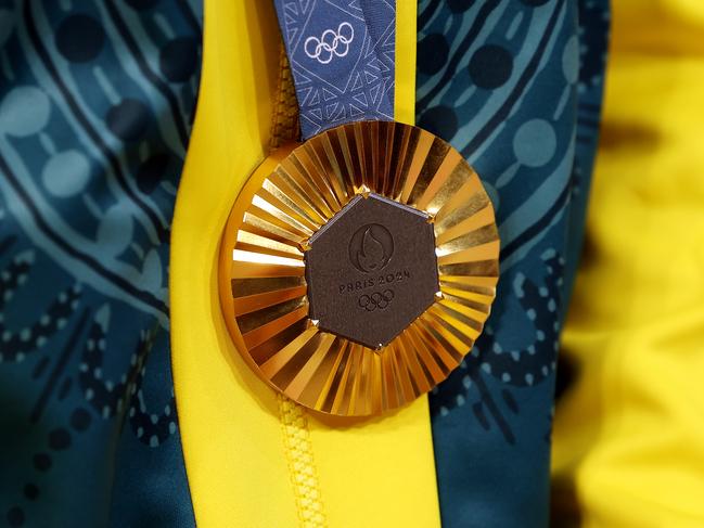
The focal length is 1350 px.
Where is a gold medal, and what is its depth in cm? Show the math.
Location: (358, 267)
Edges: (291, 397), (427, 132)
Size in pixels = √((427 − 291)² + (397 − 132)²) = 298 px
Actual size ≈ 8.5 cm
Depth = focal length × actual size ÷ size in pixels = 1350 × 8.5 ÷ 298 = 38.5 cm
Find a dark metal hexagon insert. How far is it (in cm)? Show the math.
Location: (371, 270)
Edges: (345, 336), (398, 203)
Size in pixels = √((398 − 345)² + (336 − 203)²) = 143 px
Actual size ≈ 4.1 cm
Depth = focal length × actual size ÷ size in pixels = 1350 × 4.1 ÷ 143 = 38.7 cm
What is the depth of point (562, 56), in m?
0.413
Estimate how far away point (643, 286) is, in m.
0.451
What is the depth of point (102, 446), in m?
0.353
